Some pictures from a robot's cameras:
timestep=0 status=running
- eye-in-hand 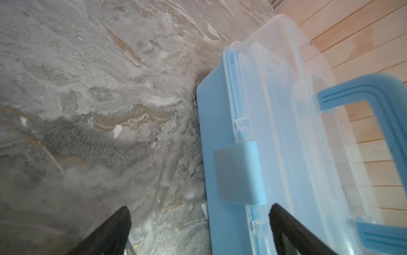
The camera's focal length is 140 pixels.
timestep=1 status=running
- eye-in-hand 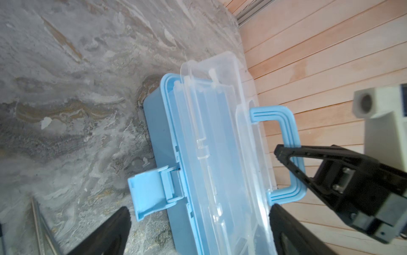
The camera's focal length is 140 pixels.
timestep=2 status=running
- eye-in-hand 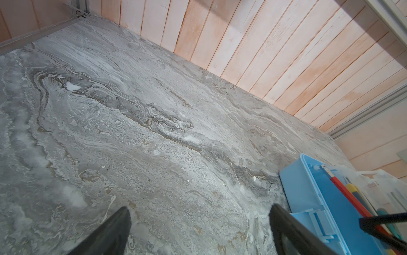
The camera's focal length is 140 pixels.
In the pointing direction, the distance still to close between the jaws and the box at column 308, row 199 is 12 centimeters.
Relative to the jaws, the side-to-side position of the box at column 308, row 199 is 21 centimeters to the right.
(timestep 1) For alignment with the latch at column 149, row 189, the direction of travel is left.
